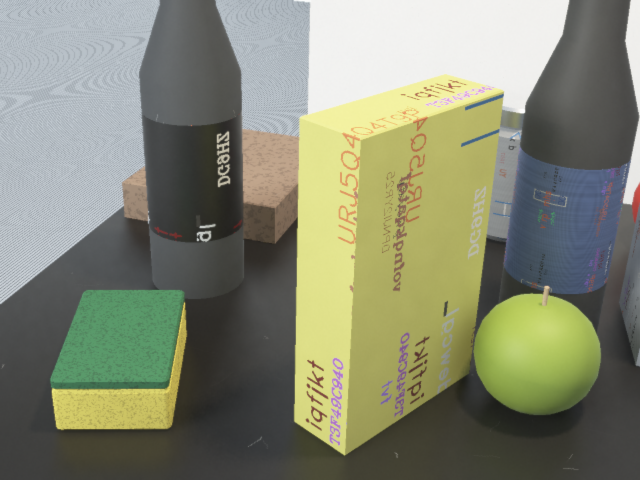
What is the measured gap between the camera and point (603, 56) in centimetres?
45.1

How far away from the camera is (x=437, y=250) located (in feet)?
1.406

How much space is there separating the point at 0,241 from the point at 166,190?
202.2cm

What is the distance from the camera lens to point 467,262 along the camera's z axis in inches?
17.84

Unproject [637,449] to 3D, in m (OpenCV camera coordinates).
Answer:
(0.158, 0.104, 0.443)

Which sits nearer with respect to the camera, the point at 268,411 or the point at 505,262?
the point at 268,411

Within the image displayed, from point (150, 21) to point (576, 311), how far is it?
450.6 centimetres

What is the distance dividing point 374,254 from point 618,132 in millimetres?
158

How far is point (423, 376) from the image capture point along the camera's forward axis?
461 mm

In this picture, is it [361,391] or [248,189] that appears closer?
[361,391]

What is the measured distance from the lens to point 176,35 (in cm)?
49.6

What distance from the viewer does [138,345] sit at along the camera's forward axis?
18.01 inches

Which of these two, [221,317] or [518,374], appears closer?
[518,374]

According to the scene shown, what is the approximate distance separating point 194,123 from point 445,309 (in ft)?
0.587

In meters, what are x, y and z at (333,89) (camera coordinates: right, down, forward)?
(0.017, -0.190, 1.124)

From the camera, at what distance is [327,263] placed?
15.64 inches

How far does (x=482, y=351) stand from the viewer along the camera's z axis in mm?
453
